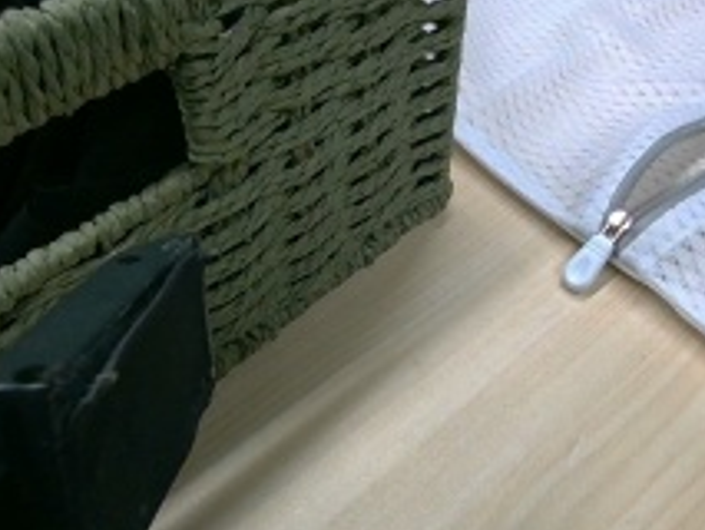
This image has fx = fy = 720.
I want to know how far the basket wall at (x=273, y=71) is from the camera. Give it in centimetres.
Somewhere near 15.5 centimetres.
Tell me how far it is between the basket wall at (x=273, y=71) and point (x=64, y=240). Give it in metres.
Just about 0.054 metres.
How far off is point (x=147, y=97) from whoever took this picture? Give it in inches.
Somewhere near 6.0 inches.
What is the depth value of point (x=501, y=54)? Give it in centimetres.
Point (x=501, y=54) sits about 30.6 centimetres away.
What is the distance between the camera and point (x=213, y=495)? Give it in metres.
I'd estimate 0.188 metres.
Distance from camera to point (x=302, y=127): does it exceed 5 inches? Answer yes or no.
Yes.
